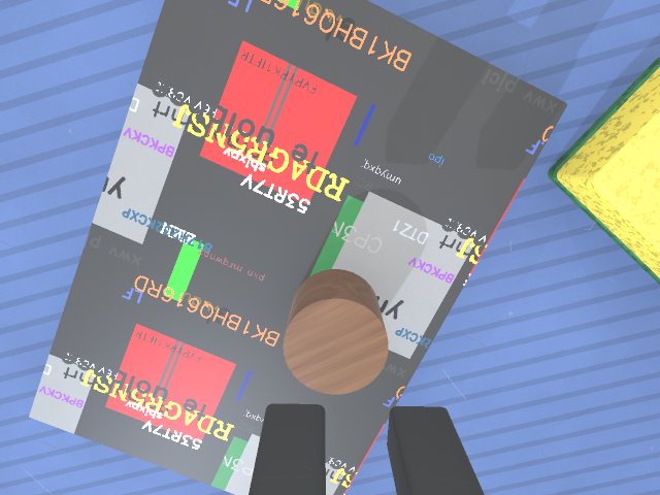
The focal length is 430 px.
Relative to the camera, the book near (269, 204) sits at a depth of 15.2 cm.
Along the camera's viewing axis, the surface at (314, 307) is 13.0 cm out.
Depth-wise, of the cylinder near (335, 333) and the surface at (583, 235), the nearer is the cylinder near (335, 333).
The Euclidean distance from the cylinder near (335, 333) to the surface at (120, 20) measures 13.4 cm.
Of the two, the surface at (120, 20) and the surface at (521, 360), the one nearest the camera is the surface at (120, 20).
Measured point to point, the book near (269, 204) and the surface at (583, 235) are 12.5 cm apart.
